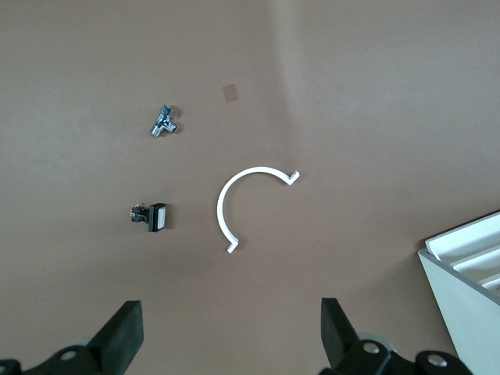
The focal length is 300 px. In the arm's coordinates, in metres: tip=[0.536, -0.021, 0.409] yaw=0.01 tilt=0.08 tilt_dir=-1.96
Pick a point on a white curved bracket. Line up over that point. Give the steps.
White curved bracket: at (291, 179)
Spot straight below the gripper: (253, 188)
Gap right in the picture ≈ 0.069 m
Gap up in the picture ≈ 0.019 m
Picture right, in the arm's axes = (cos(yaw), sin(yaw)) = (cos(0.01), sin(0.01)) = (1.000, 0.010)
Picture up, in the arm's axes = (-sin(yaw), cos(yaw)) = (-0.010, 1.000)
Move = gap right × picture right + gap up × picture up = 0.069 × (1.000, 0.010) + 0.019 × (-0.010, 1.000) = (0.069, 0.020) m
Target = tip + move = (0.536, -0.021) + (0.069, 0.020) = (0.605, -0.001) m
Length of the move = √(0.069² + 0.020²) = 0.072 m
Lined up before the move (within 0.02 m)? 0.072 ≥ 0.02, so no
